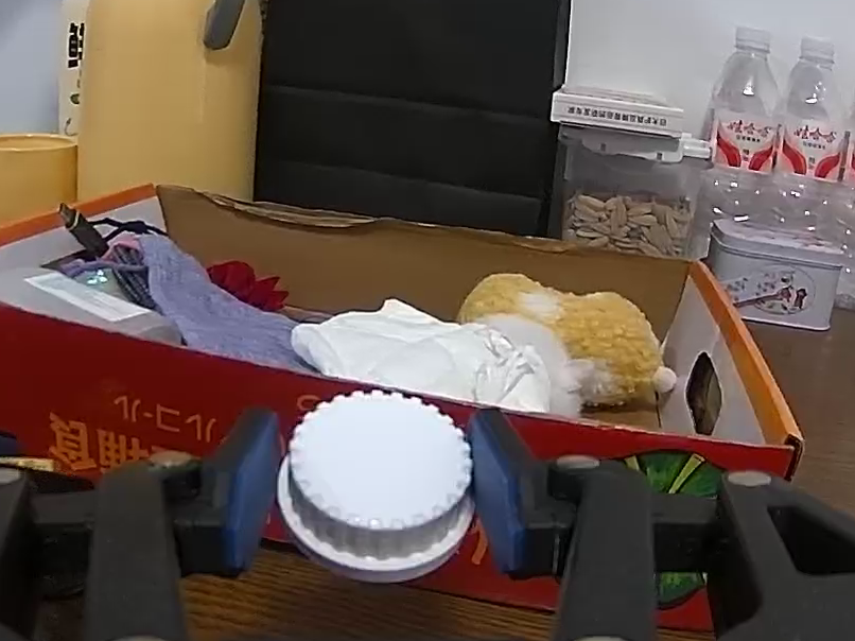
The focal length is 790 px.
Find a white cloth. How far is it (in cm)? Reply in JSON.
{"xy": [393, 348], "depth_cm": 29.4}
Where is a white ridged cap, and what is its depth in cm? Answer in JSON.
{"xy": [374, 478], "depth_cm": 13.6}
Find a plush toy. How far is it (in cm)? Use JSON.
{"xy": [587, 367], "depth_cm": 30.8}
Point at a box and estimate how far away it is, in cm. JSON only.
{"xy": [92, 401], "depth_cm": 24.5}
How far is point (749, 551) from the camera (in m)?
0.072
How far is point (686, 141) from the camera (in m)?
0.545
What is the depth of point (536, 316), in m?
0.351
